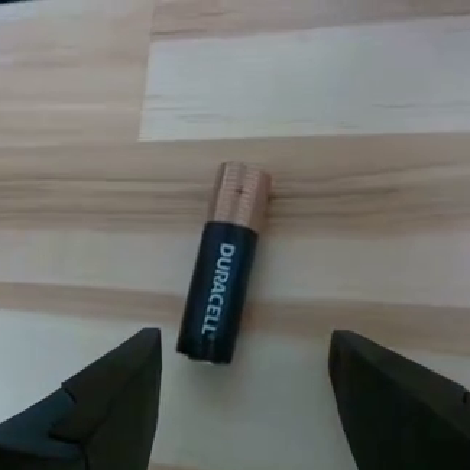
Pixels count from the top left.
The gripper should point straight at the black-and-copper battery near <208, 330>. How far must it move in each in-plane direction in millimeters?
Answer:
9 mm left; 5 mm up
